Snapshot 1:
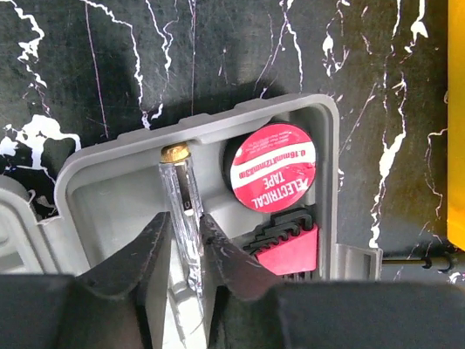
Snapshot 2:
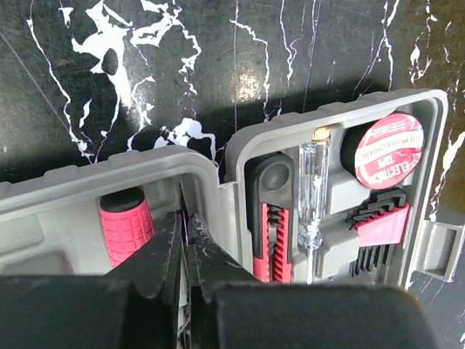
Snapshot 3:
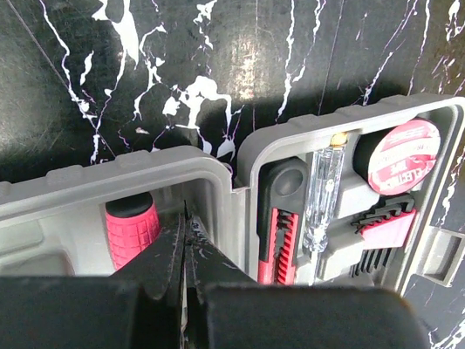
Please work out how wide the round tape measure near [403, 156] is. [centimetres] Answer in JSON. {"answer_cm": 4.4}
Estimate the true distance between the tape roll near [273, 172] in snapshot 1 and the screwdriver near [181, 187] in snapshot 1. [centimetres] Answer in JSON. {"answer_cm": 4.2}
